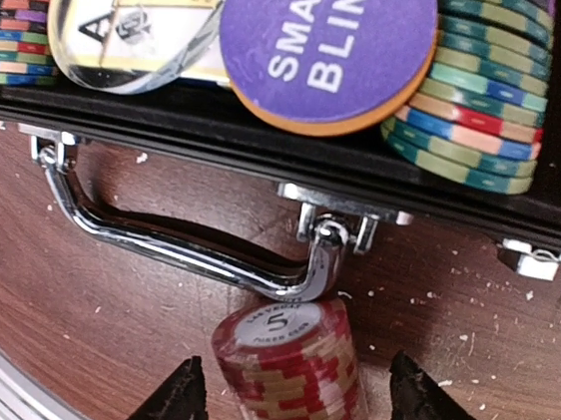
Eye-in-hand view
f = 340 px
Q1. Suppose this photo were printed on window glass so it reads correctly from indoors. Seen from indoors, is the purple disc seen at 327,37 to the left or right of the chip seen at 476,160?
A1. left

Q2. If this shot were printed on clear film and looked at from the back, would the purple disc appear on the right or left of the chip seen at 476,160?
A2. right

